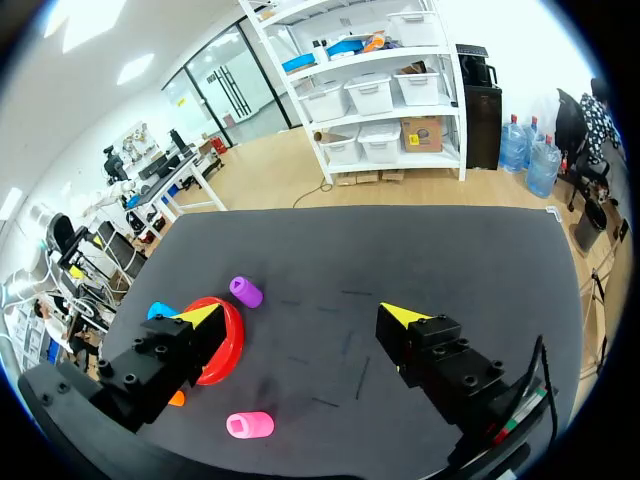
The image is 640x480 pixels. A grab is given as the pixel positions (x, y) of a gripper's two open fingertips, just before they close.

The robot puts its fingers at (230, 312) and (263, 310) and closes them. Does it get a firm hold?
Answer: No

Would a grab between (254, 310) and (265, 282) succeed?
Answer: No

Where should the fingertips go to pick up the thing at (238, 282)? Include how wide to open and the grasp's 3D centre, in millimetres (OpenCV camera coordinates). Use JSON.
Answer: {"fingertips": [[238, 306], [258, 281]], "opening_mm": 55, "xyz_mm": [-100, 101, 336]}

